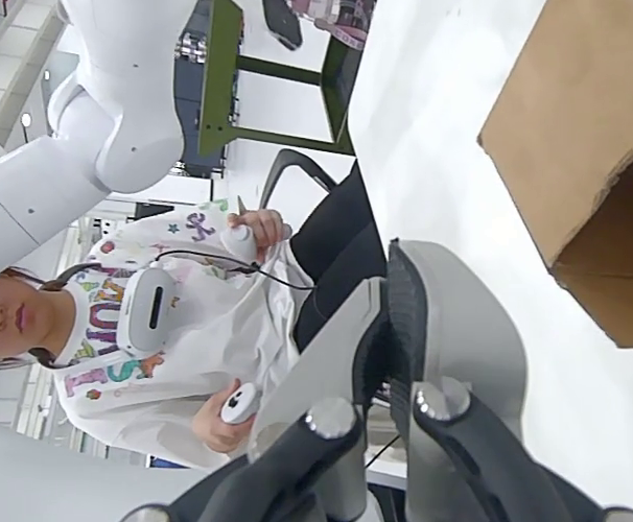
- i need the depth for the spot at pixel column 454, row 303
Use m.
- roughly 0.089 m
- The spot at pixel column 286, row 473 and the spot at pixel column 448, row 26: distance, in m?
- roughly 0.437 m
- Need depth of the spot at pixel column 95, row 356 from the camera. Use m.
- roughly 0.892 m
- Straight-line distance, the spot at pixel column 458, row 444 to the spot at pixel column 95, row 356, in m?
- roughly 0.915 m
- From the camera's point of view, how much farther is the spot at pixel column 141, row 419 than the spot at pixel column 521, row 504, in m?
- roughly 0.832 m
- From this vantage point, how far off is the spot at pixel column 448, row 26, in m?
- roughly 0.424 m
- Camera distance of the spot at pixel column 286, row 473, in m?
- roughly 0.077 m
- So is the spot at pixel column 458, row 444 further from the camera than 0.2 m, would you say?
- no
